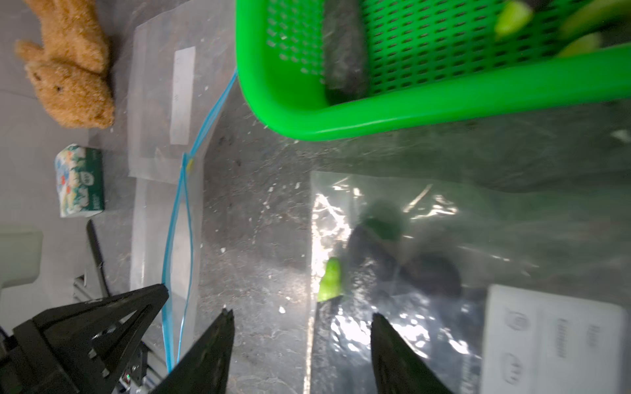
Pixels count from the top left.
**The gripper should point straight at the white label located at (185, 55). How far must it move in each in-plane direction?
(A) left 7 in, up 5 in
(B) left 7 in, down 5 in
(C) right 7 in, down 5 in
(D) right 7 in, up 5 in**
A

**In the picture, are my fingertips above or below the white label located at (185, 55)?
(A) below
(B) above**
A

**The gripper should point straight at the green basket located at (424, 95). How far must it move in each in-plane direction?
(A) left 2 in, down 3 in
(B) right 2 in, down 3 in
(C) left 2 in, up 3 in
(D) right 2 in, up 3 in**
D

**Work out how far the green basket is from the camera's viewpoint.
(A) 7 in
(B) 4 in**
B

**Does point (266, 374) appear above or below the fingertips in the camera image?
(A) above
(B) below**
B

